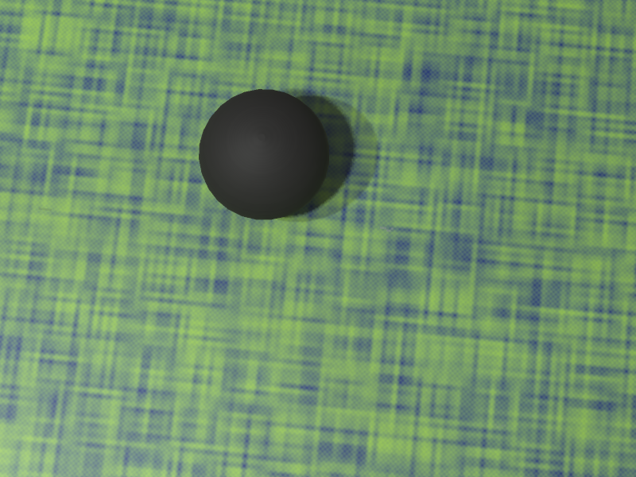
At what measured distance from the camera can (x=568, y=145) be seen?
40.5cm

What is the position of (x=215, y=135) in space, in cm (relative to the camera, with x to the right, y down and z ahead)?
(-2.9, -2.9, 37.2)

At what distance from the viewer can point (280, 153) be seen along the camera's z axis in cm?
36.7

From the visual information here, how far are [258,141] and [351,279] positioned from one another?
56 millimetres

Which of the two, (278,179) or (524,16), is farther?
(524,16)

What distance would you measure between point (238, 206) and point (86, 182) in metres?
0.06

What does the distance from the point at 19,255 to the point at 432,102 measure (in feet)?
0.44

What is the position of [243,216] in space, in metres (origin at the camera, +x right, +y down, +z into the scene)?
(-0.021, -0.006, 0.384)

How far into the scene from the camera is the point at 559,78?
16.11 inches

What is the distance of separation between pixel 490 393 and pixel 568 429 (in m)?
0.03

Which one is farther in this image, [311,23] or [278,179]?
[311,23]

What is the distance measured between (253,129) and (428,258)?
0.229 feet

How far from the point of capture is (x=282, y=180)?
0.37 meters

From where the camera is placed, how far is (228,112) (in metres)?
0.37

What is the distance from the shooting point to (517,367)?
1.286 ft

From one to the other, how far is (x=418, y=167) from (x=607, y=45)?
7.1cm

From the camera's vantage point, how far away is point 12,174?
0.40 metres

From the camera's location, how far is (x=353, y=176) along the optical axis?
40.3 cm

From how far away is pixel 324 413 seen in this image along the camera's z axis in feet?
1.28

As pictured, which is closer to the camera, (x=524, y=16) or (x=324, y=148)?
(x=324, y=148)

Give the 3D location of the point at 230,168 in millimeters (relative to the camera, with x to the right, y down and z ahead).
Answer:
(-24, -20, 369)
